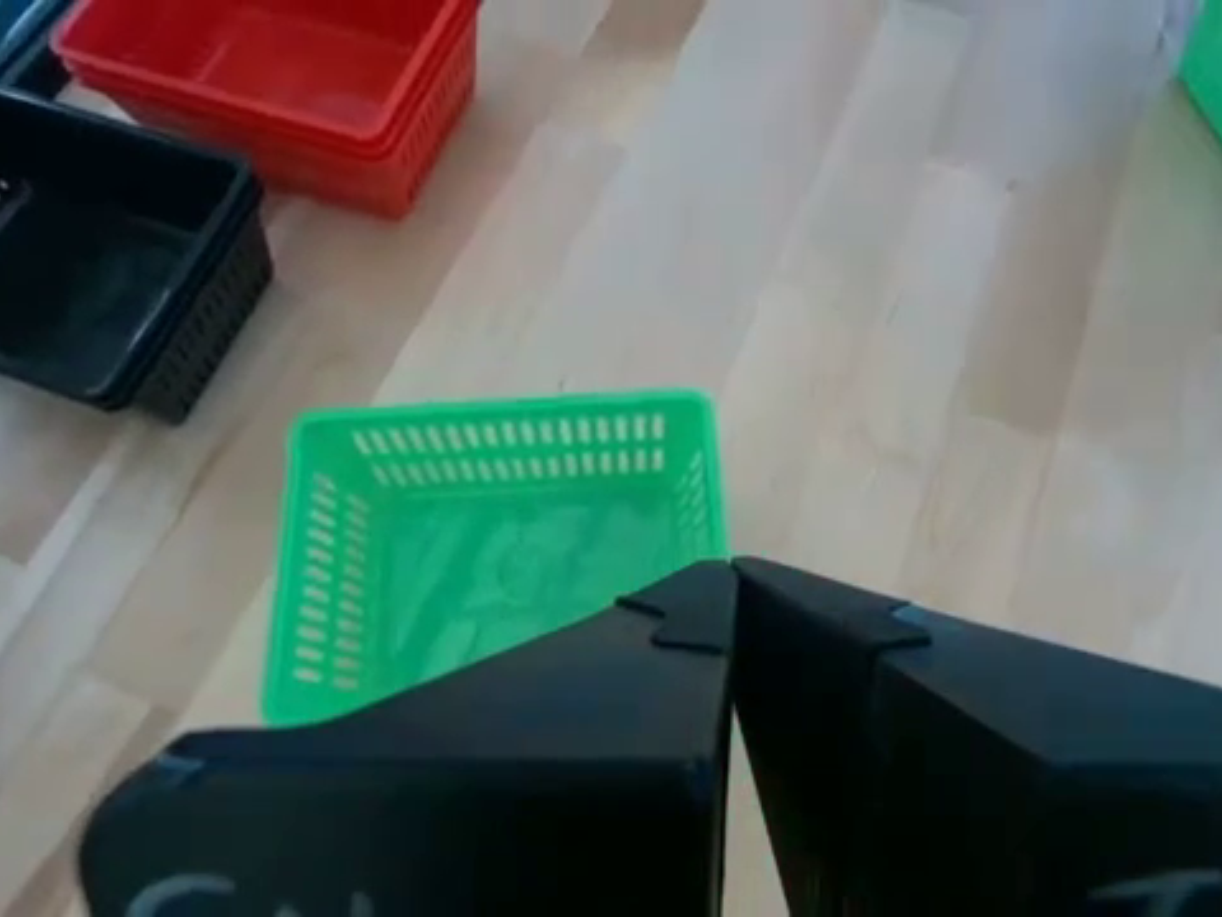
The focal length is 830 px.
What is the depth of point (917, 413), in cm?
33.3
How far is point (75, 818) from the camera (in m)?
0.27
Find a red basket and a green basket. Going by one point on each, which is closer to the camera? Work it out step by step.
Red basket: pixel (324, 85), depth ≈ 38.2 cm
Green basket: pixel (482, 513), depth ≈ 32.0 cm
Depths: 32.0 < 38.2
Answer: green basket
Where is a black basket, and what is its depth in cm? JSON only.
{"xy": [47, 243], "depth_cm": 35.7}
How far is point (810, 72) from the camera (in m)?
0.40
